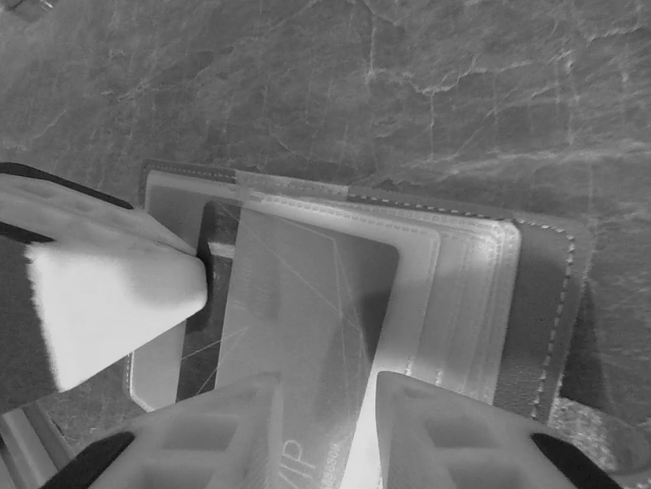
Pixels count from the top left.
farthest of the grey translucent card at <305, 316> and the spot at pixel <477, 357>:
The grey translucent card at <305, 316>.
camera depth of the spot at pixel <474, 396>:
3.7 inches.
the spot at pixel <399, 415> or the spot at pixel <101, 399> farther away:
The spot at pixel <101, 399>.
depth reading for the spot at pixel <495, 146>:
4.5 inches.
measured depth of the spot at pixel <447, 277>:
3.8 inches.
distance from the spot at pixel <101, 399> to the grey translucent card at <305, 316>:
5.4 inches.
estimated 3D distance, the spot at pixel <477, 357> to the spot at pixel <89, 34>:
13.2 inches.
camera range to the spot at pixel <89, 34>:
11.2 inches.
